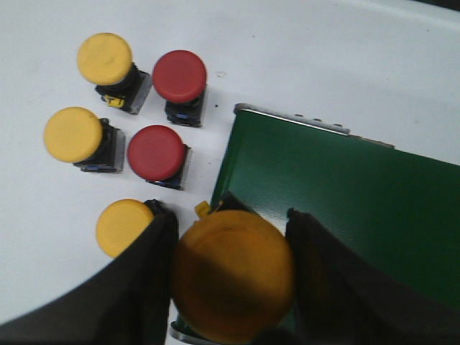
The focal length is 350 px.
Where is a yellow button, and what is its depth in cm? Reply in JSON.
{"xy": [232, 277], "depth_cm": 9.9}
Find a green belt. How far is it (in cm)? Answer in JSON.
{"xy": [346, 194], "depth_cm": 24.0}
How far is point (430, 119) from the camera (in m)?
0.32
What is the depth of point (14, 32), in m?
0.33
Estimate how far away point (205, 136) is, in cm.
31.8
